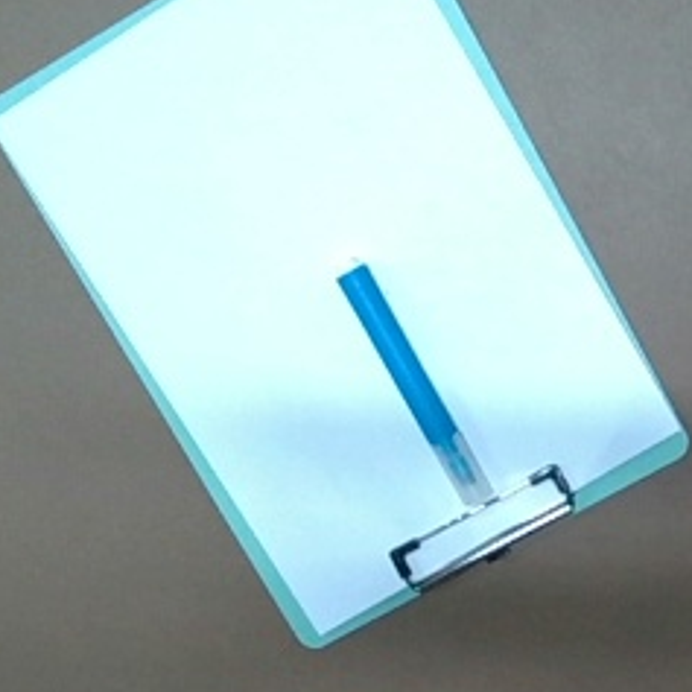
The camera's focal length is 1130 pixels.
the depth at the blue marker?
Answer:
0.535 m
